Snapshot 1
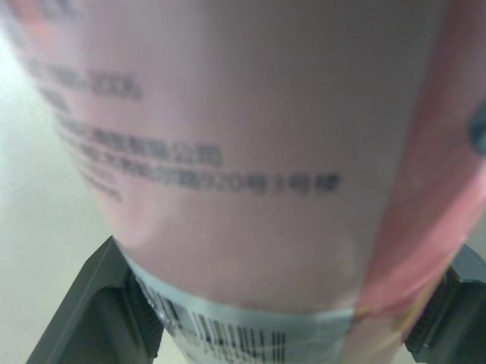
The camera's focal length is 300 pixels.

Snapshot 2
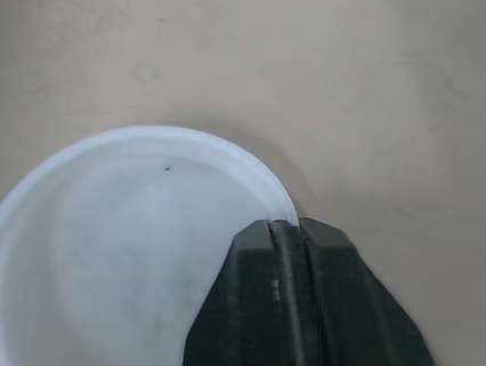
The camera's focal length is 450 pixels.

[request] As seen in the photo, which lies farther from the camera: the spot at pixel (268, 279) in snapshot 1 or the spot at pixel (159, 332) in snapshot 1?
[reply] the spot at pixel (159, 332) in snapshot 1
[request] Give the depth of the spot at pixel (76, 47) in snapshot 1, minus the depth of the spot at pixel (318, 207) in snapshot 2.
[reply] -5.7 centimetres
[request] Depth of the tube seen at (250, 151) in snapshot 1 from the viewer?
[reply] 4.3 centimetres
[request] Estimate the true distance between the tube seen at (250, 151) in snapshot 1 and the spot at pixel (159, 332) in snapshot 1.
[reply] 5.6 centimetres
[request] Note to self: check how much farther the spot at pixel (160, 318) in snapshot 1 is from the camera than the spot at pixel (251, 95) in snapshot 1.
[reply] 2.5 centimetres
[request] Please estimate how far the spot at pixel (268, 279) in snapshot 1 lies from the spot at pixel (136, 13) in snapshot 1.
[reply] 4.6 centimetres
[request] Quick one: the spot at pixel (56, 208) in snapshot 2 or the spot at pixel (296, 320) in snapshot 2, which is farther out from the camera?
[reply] the spot at pixel (56, 208) in snapshot 2
